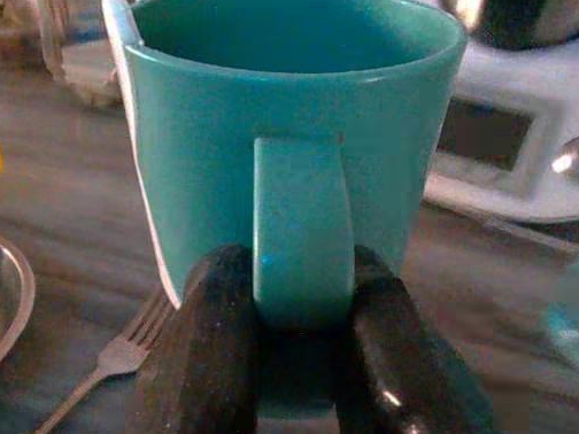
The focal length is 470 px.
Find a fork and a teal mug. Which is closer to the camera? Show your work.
Fork: at (123, 356), depth ≈ 21.9 cm
Teal mug: at (286, 103), depth ≈ 7.7 cm
Compare the depths: 7.7 < 21.9
Closer to the camera: teal mug
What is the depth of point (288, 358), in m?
0.075
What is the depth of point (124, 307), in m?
0.251
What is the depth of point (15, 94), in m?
0.541
